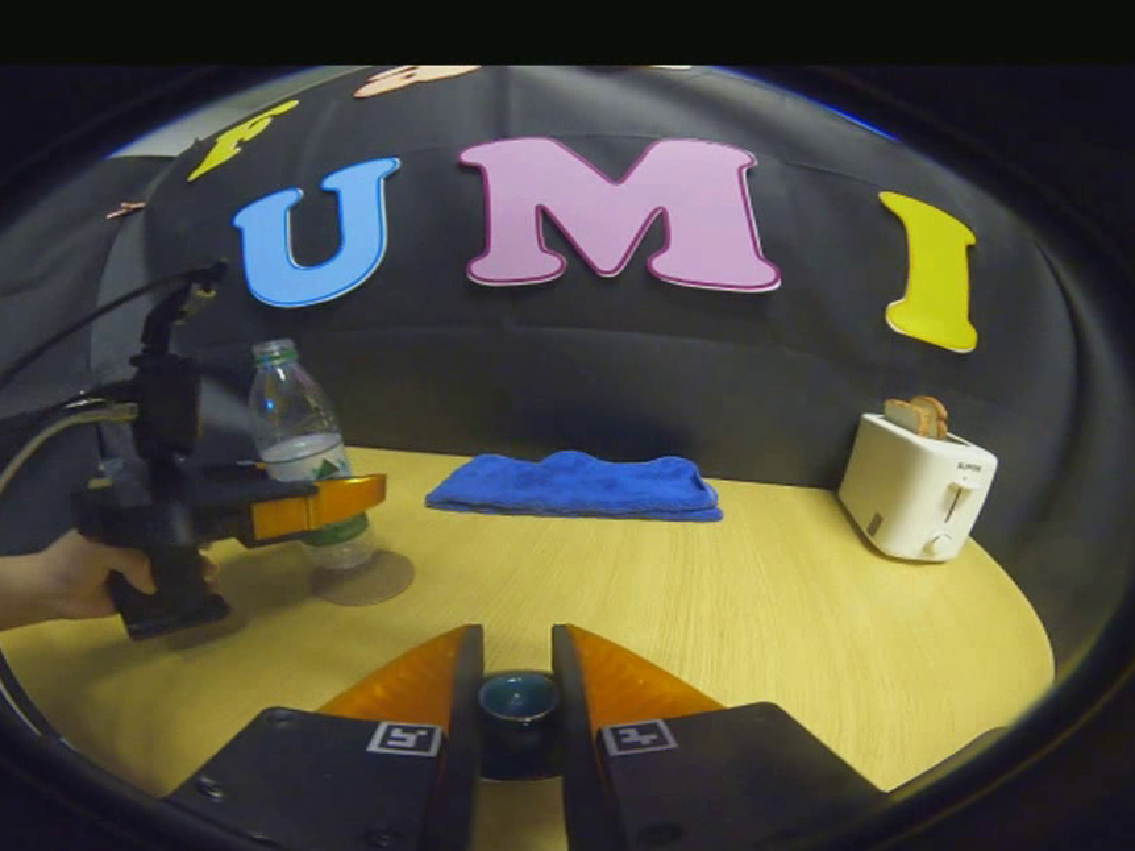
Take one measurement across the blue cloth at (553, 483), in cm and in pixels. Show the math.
True size ≈ 34.6 cm
Endpoints: (443, 479), (714, 489)
Size in pixels = sqrt((714 - 443)^2 + (489 - 479)^2) = 271 px
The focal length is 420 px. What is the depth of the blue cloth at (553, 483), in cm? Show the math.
Depth = focal length * true size / size in pixels = 420 * 34.6 / 271 = 53.6 cm
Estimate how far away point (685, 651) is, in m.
0.262
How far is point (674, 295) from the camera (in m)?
0.433
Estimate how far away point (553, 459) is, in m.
0.566
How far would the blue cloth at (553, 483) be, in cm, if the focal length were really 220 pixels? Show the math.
Depth = focal length * true size / size in pixels = 220 * 34.6 / 271 = 28.1 cm
